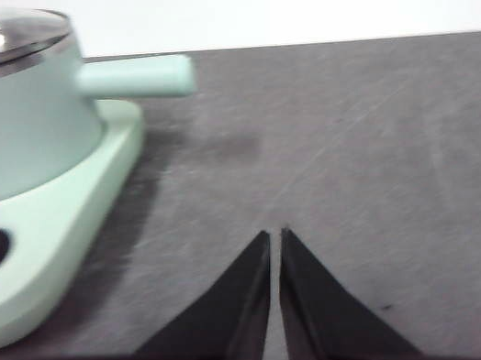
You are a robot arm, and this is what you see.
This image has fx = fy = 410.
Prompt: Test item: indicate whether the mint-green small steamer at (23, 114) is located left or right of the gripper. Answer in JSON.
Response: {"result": "left"}

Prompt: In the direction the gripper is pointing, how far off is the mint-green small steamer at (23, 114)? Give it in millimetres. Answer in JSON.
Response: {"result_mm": 153}

